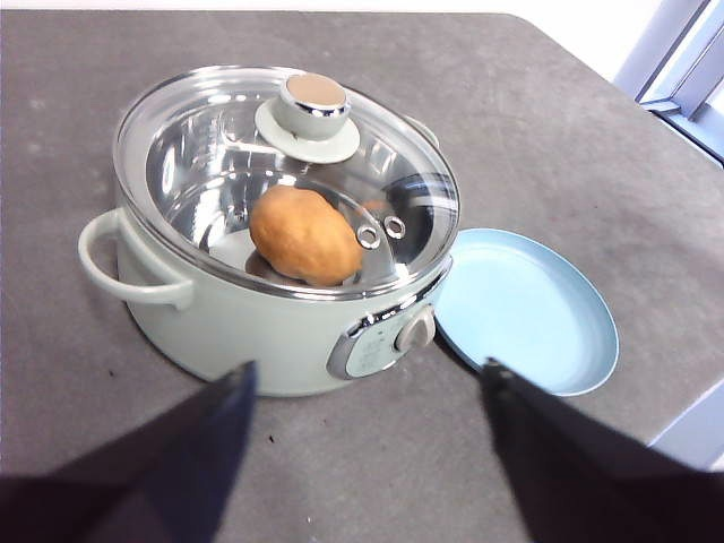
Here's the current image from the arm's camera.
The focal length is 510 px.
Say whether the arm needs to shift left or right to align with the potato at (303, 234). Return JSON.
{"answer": "left"}
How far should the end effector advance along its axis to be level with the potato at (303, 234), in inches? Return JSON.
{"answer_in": 9.5}
